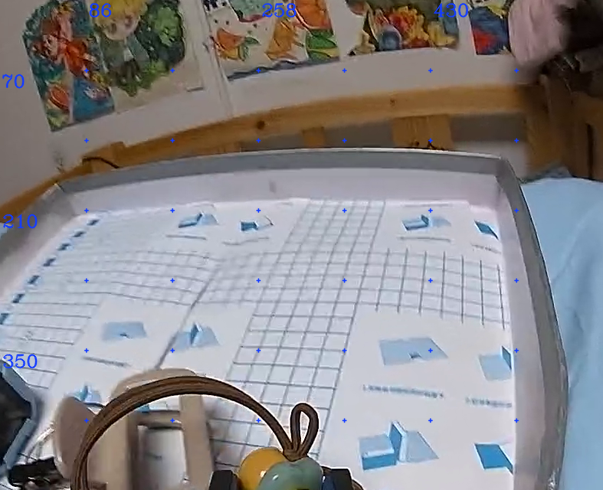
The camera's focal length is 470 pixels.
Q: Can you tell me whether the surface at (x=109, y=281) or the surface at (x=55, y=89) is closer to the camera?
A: surface at (x=109, y=281)
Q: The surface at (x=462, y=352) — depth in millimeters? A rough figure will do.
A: 181
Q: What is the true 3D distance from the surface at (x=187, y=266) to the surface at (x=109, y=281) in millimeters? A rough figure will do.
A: 51
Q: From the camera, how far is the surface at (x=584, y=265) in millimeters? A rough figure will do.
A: 189
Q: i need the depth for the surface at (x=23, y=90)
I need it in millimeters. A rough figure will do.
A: 1165
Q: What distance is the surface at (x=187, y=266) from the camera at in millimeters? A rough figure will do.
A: 269
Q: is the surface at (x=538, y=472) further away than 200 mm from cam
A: No.
